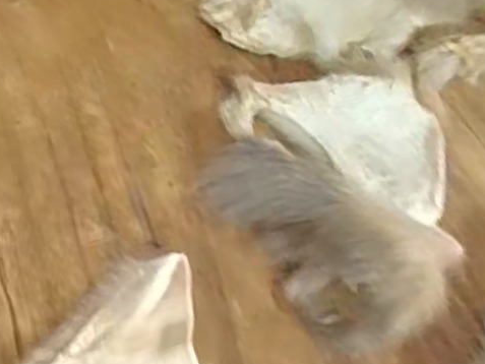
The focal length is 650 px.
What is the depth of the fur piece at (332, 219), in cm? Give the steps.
Endpoints: (222, 113), (448, 300)
Actual size ≈ 15.7 cm
Apparent size = sqrt((448 - 222)^2 + (300 - 113)^2) = 293 px
Depth = focal length * actual size / apparent size = 650 * 15.7 / 293 = 34.8 cm
